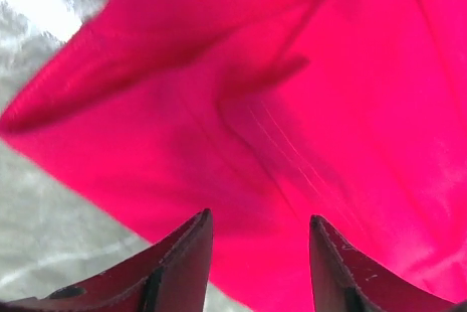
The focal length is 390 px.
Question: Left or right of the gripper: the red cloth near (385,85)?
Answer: Hmm, right.

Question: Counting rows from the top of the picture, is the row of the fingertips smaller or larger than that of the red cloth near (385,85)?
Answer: The row number is larger for the fingertips.

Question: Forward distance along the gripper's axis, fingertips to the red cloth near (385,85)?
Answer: Around 7.0 centimeters to go.

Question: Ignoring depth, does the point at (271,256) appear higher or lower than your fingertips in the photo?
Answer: In the photo, the point at (271,256) appears lower than the fingertips.

